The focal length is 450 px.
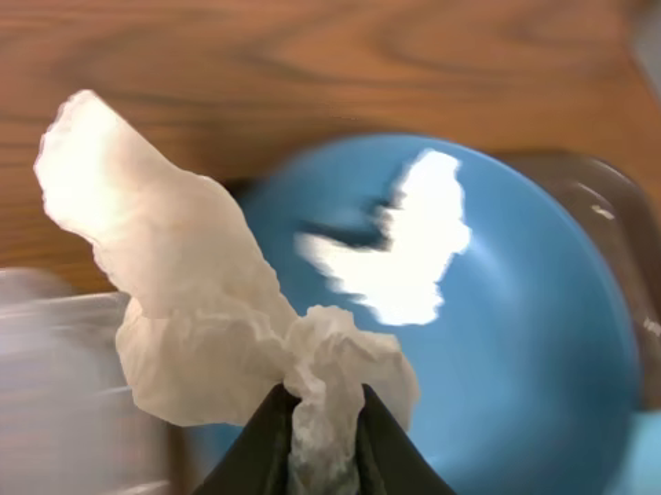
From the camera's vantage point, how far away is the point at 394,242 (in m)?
0.248

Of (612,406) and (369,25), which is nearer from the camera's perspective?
(612,406)

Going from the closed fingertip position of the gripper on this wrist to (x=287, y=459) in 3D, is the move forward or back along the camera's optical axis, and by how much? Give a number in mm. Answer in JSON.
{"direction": "back", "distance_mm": 22}

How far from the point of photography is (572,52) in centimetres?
33.4

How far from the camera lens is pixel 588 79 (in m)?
0.329

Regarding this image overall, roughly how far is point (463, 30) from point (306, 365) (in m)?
0.316

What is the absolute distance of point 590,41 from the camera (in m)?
0.341

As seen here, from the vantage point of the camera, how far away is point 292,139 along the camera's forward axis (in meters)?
0.274

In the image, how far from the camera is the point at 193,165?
0.258m

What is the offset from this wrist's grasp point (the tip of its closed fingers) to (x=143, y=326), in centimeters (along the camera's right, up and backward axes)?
(-4.0, 1.6, -0.7)

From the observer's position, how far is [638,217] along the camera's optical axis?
0.284 meters

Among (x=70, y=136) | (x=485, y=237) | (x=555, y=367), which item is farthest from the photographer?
(x=485, y=237)

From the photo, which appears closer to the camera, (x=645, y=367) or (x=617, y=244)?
(x=645, y=367)

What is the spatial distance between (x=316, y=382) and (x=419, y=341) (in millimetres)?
174

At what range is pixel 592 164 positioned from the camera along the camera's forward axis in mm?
289

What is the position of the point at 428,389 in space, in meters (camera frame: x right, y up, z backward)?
(0.051, -0.075, -0.235)

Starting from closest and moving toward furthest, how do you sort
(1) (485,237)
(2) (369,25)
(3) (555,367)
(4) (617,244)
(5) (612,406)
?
(5) (612,406)
(3) (555,367)
(1) (485,237)
(4) (617,244)
(2) (369,25)

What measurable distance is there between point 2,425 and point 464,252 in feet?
0.801

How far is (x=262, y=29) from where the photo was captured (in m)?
0.295

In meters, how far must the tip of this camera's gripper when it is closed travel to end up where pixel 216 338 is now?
0.026

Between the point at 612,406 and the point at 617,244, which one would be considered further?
the point at 617,244

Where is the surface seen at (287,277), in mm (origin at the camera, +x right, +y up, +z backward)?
(-23, -16, -237)

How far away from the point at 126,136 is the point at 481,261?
19.7 centimetres

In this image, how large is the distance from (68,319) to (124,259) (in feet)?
0.485

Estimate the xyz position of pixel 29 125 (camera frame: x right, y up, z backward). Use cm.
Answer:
(-17.2, 7.0, -24.8)

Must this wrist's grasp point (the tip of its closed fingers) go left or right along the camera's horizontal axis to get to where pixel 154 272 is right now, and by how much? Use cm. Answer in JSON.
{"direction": "left", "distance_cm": 3.6}

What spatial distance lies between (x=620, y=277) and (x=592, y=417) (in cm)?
11.4
